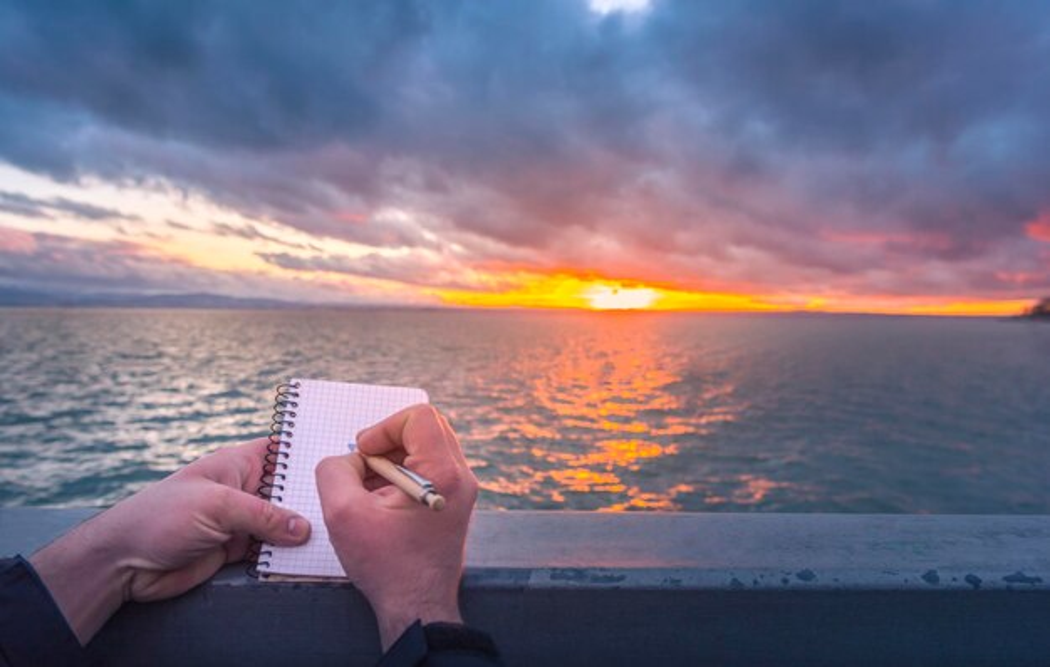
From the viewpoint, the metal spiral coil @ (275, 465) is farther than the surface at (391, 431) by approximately 11 cm.
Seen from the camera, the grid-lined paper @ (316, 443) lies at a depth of 60 cm.
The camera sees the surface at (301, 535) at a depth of 56 cm.
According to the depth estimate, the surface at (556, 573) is 57 cm from the camera.
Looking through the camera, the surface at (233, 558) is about 59 cm away.
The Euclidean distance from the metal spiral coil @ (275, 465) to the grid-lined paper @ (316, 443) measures 3 cm.
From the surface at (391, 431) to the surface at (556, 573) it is 18 cm.
